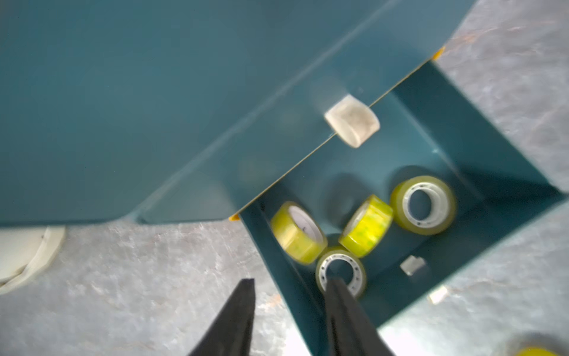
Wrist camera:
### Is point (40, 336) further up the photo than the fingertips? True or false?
False.

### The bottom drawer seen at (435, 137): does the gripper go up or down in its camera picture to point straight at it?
To line up on the bottom drawer, the camera view shows the gripper should go up.

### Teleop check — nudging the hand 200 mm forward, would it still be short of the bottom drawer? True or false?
false

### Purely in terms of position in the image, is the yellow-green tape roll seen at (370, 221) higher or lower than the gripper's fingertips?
In the image, the yellow-green tape roll seen at (370, 221) appears higher than the gripper's fingertips.

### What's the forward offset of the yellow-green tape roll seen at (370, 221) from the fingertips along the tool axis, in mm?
The yellow-green tape roll seen at (370, 221) lies ahead of the gripper tips, along the gripper axis, by 58 mm.

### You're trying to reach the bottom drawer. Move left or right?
To grasp the bottom drawer, the jaws have to slide right.

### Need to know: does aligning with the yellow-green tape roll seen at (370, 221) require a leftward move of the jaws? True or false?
false

